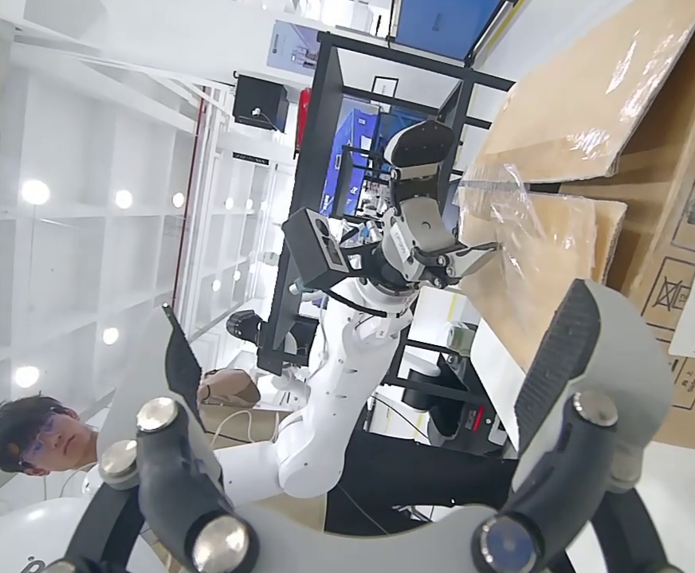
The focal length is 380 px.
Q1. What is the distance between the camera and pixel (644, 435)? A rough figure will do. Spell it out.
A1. Seven centimetres

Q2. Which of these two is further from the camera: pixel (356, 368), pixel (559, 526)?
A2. Pixel (356, 368)

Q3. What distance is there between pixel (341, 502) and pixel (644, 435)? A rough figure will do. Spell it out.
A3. One hundred five centimetres

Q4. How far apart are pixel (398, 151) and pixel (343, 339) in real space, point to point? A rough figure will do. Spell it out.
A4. Twenty-four centimetres

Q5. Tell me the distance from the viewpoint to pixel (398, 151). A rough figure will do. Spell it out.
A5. Thirty-one centimetres

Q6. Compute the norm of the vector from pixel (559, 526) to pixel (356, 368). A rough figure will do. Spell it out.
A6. Forty-four centimetres

